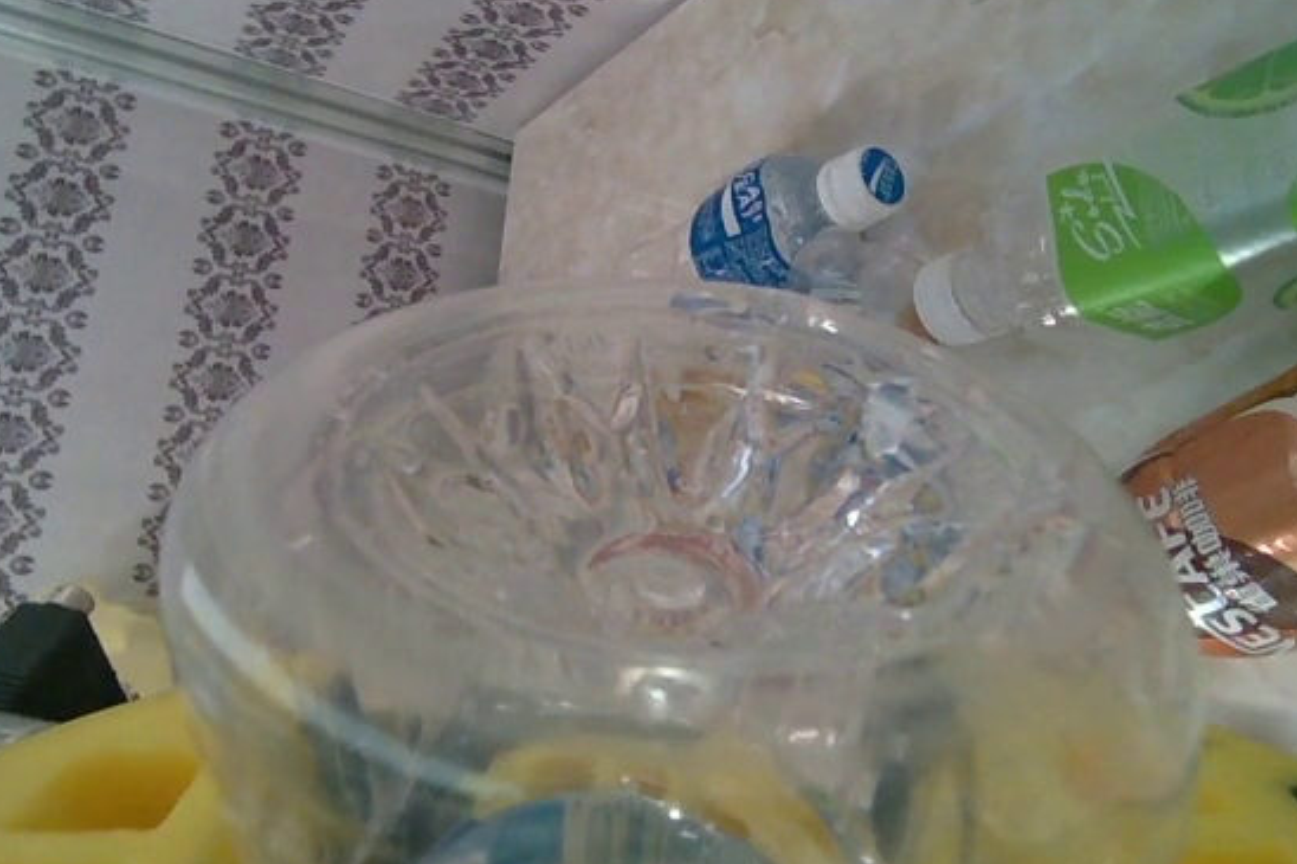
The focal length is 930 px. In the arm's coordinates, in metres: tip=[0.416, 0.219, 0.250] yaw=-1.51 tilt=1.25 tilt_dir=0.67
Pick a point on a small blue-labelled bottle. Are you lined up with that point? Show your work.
Small blue-labelled bottle: pixel (777, 221)
Spot straight below the gripper: right of the image
Offset right in the image ≈ -0.166 m
Offset up in the image ≈ 0.201 m
Image right, in the arm's axes = (cos(yaw), sin(yaw)) = (cos(-1.51), sin(-1.51)) = (0.061, -0.998)
Image up, in the arm's axes = (-sin(yaw), cos(yaw)) = (0.998, 0.061)
Move = offset right × image right + offset up × image up = -0.166 × (0.061, -0.998) + 0.201 × (0.998, 0.061) = (0.190, 0.178) m
Goal = tip + move = (0.416, 0.219) + (0.190, 0.178) = (0.606, 0.397) m
Length of the move = √(0.190² + 0.178²) = 0.260 m
Lined up (within 0.02 m)? 0.260 ≥ 0.02, so no
